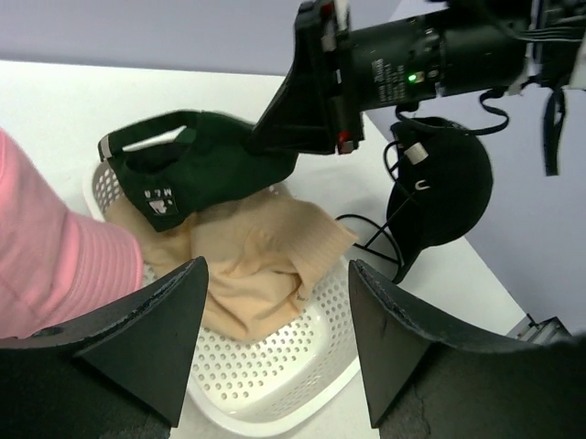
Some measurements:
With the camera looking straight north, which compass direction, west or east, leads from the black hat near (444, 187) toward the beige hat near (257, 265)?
west
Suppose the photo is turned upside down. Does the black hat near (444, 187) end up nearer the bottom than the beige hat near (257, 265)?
yes
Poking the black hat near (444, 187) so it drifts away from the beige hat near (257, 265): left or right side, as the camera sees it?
left
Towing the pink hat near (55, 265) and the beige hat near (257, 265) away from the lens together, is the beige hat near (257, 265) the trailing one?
no
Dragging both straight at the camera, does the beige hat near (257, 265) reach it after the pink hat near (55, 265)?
yes
